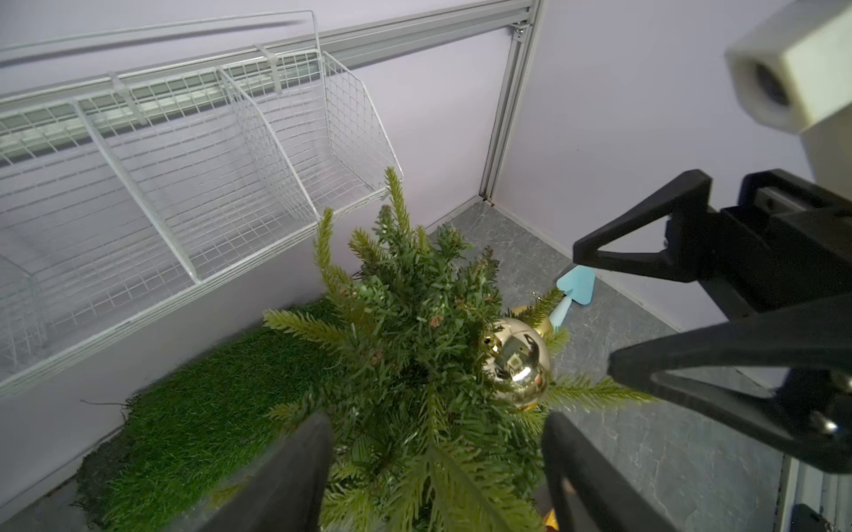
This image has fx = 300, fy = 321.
Could you tell me how far to the left or right the gold ornament at (516,366) is from the fingers? Report lengths in mm. Count right as positive.
=> +52
tcp to the gold ornament at (516,366) along the approach axis, how far
Report lengths in mm.
=> 72
